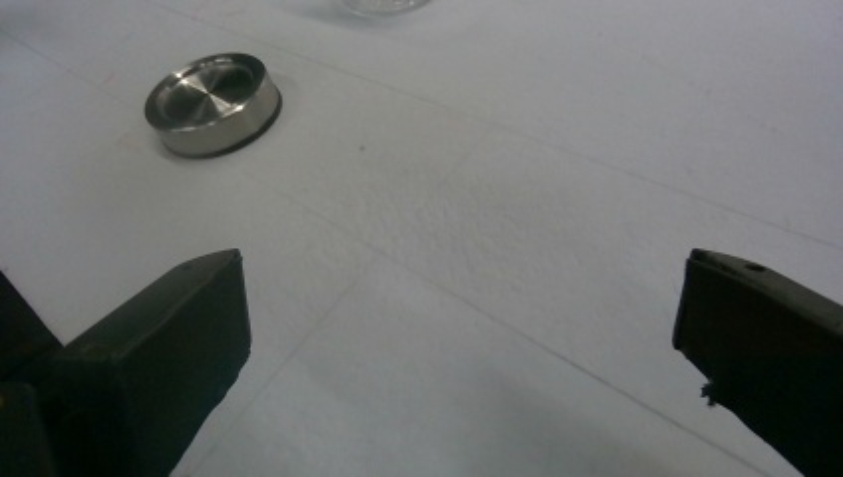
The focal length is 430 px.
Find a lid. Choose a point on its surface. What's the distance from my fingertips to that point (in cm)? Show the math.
Where the fingertips would meet: at (454, 263), depth ≈ 11.2 cm
Lid: at (213, 102), depth ≈ 23.8 cm
Forward = object depth - fingertip depth = 23.8 - 11.2 = 12.6 cm
Right of the fingertips ≈ -12.3 cm
Down from the fingertips ≈ -8.2 cm
Distance = √(forward² + right² + down²) = √(12.6² + (-12.3)² + (-8.2)²) = 19.4 cm
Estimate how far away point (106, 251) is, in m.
0.210
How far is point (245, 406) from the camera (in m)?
0.156
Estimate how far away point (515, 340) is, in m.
0.156
